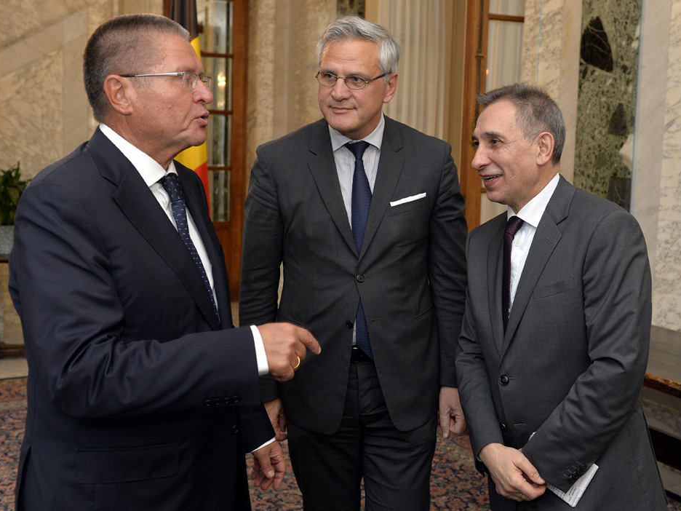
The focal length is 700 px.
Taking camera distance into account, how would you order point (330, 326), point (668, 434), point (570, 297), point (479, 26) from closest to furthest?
point (570, 297), point (330, 326), point (668, 434), point (479, 26)

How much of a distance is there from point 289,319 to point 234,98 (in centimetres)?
652

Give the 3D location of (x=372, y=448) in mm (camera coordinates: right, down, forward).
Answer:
(106, 642, 2332)

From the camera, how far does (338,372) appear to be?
2.25m

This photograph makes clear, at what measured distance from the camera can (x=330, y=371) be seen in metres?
2.26

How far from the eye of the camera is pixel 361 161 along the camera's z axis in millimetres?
2337

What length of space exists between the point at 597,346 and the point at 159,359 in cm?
110

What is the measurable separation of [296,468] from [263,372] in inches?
41.6

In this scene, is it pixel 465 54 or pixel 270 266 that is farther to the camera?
pixel 465 54

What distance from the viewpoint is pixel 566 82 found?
15.4 ft

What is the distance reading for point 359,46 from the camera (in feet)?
7.25

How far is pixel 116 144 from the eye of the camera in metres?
1.68

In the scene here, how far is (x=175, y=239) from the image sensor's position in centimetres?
162

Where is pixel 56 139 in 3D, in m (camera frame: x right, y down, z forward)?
(-2.74, -1.12, 6.81)

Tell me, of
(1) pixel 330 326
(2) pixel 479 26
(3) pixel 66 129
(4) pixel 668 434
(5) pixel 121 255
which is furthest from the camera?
(3) pixel 66 129

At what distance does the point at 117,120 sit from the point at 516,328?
118cm

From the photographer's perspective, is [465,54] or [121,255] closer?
[121,255]

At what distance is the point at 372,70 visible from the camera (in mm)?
2231

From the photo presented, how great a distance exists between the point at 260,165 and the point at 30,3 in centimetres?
552

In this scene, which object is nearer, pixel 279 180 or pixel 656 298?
pixel 279 180

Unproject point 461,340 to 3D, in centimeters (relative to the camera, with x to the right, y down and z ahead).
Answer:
(38, 27, 222)

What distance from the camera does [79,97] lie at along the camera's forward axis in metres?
6.86

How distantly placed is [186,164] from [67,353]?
4.54 metres
